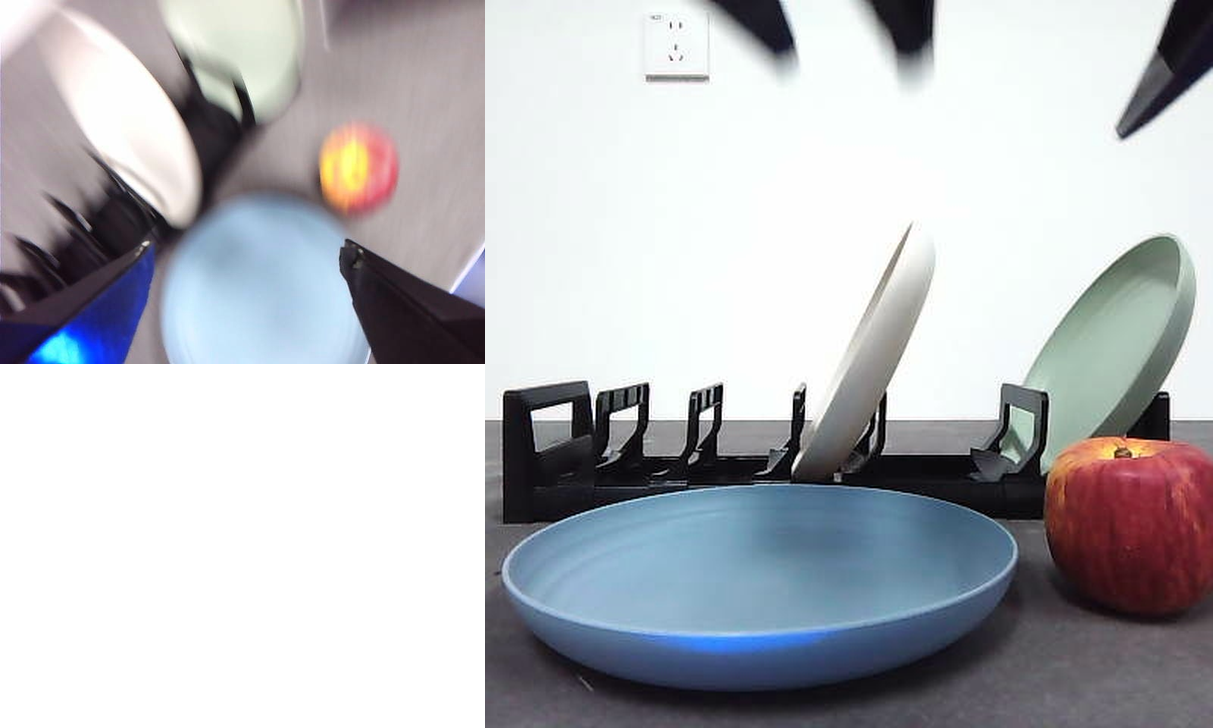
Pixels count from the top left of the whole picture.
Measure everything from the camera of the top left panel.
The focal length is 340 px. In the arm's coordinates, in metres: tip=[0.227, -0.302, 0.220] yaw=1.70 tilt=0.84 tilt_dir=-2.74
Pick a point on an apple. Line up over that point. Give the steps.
Apple: pixel (357, 168)
Going straight down, the gripper lands at: (315, 306)
Gap right in the picture: about 0.052 m
Gap up in the picture: about 0.096 m
Picture right, in the arm's axes = (cos(yaw), sin(yaw)) = (cos(1.70), sin(1.70)) = (-0.129, 0.992)
Picture up, in the arm's axes = (-sin(yaw), cos(yaw)) = (-0.992, -0.129)
Move = gap right * picture right + gap up * picture up = 0.052 * (-0.129, 0.992) + 0.096 * (-0.992, -0.129) = (-0.102, 0.039) m
Goal = tip + move = (0.227, -0.302) + (-0.102, 0.039) = (0.125, -0.263) m
Length of the move = sqrt((-0.102)^2 + 0.039^2) = 0.109 m
Lined up already (within 0.02 m)? 0.109 >= 0.02, so no
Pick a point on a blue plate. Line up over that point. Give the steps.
Blue plate: pixel (258, 296)
Going straight down, the gripper lands at: (315, 306)
Gap right in the picture: about -0.052 m
Gap up in the picture: about 0.010 m
Picture right, in the arm's axes = (cos(yaw), sin(yaw)) = (cos(1.70), sin(1.70)) = (-0.129, 0.992)
Picture up, in the arm's axes = (-sin(yaw), cos(yaw)) = (-0.992, -0.129)
Move = gap right * picture right + gap up * picture up = -0.052 * (-0.129, 0.992) + 0.010 * (-0.992, -0.129) = (-0.003, -0.053) m
Goal = tip + move = (0.227, -0.302) + (-0.003, -0.053) = (0.224, -0.355) m
Length of the move = sqrt((-0.003)^2 + (-0.053)^2) = 0.053 m
Lined up already (within 0.02 m)? 0.053 >= 0.02, so no
